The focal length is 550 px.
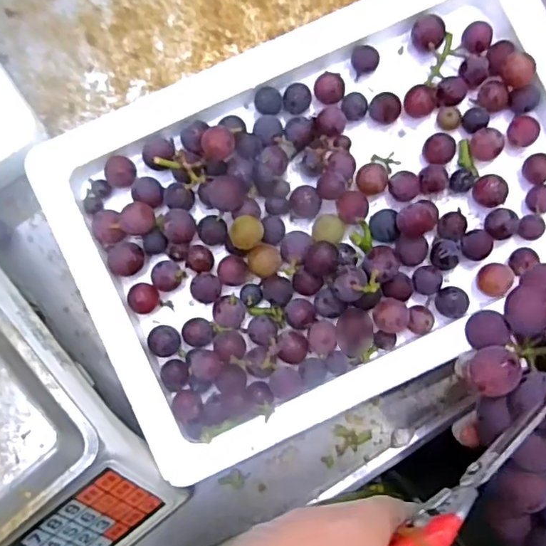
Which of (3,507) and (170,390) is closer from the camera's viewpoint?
(3,507)

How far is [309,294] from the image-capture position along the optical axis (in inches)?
17.76

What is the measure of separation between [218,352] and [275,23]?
304 mm

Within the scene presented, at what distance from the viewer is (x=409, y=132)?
48.7cm

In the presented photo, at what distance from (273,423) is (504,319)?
196 mm

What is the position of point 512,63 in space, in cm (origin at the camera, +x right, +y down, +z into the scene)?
(19.6, -17.0, 45.5)

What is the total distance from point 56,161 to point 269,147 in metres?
0.176

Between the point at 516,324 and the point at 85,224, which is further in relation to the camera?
the point at 85,224

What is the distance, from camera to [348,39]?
1.578 ft

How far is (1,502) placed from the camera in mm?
366

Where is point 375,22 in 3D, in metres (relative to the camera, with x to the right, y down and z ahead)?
(0.088, -0.213, 0.482)

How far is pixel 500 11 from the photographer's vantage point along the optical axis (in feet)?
1.563

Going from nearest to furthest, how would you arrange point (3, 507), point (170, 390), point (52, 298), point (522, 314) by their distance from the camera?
point (522, 314) → point (3, 507) → point (170, 390) → point (52, 298)

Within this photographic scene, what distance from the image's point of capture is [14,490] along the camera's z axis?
1.200 ft

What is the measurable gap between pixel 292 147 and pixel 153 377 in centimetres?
22.9

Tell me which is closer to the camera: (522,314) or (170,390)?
(522,314)

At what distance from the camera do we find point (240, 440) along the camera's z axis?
0.423m

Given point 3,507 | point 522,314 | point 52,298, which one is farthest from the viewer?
point 52,298

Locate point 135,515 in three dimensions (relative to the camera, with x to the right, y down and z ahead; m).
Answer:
(-0.110, 0.196, 0.429)

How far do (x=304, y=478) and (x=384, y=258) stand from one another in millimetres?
202

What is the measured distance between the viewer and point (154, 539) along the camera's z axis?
44.9 cm

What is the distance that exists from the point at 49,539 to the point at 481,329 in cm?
34.4

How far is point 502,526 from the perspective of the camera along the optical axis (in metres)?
0.328
